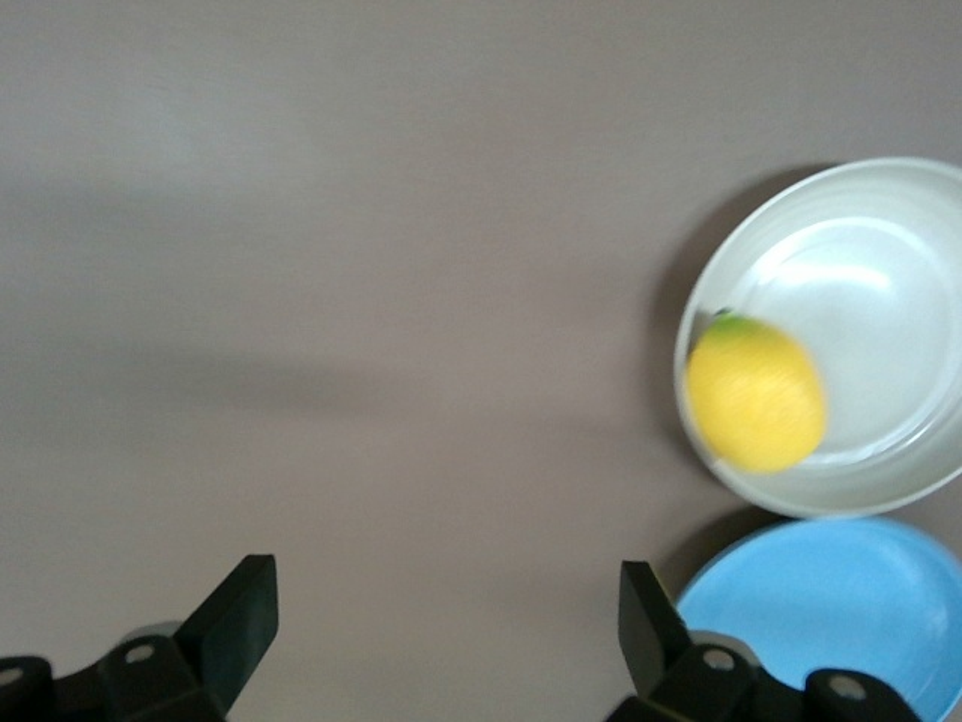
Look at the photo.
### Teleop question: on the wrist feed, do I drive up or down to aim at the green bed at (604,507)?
can't see any green bed

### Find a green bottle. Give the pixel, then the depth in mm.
no green bottle in this image

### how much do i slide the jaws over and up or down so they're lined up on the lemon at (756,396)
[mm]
right: 141mm / up: 38mm

